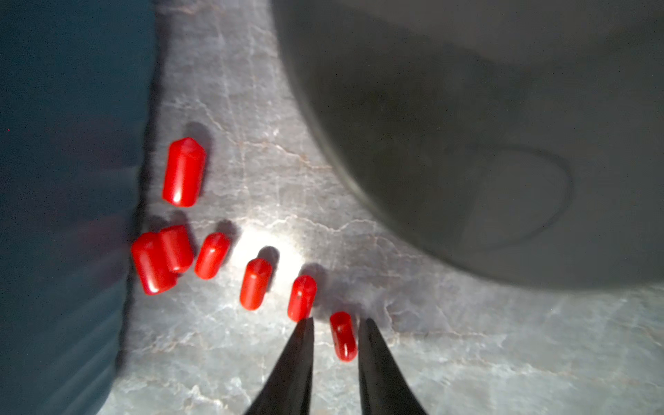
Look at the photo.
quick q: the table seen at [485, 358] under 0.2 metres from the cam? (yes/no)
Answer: yes
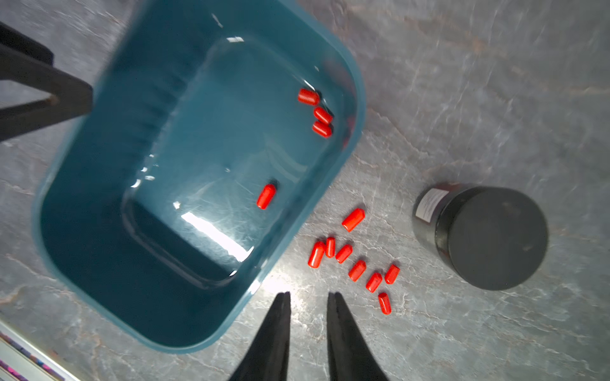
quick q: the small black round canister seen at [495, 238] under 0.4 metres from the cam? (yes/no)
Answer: yes
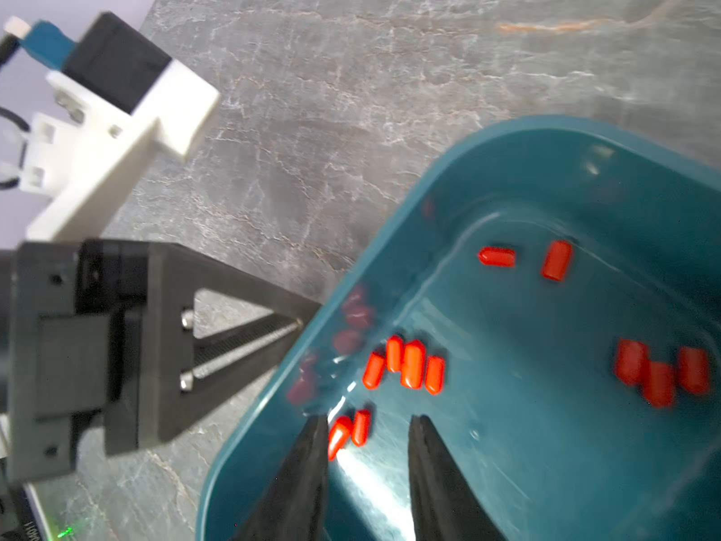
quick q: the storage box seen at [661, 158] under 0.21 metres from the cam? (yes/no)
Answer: yes
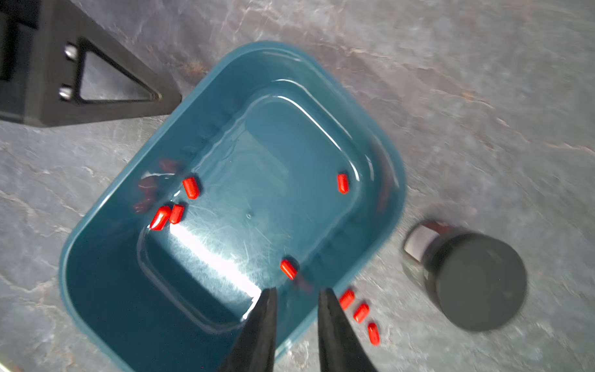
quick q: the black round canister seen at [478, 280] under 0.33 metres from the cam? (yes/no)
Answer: yes
